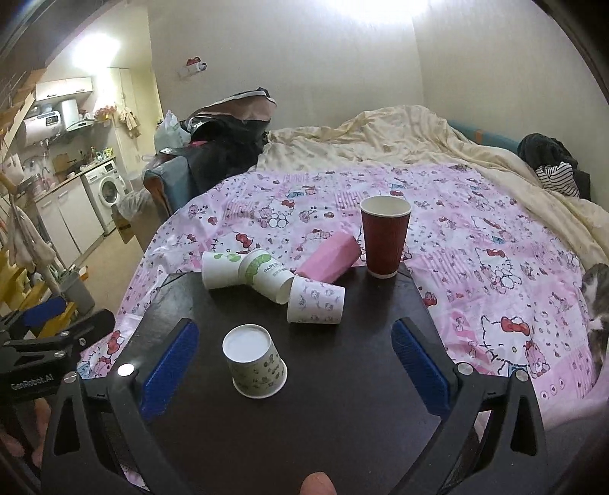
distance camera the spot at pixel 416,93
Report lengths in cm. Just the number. 132.0
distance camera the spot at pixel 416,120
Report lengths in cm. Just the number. 121.0
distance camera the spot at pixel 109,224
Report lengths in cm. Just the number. 214.1
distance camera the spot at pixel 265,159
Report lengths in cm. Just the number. 111.2
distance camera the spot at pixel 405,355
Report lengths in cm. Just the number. 8.6
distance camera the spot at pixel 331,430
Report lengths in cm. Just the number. 19.8
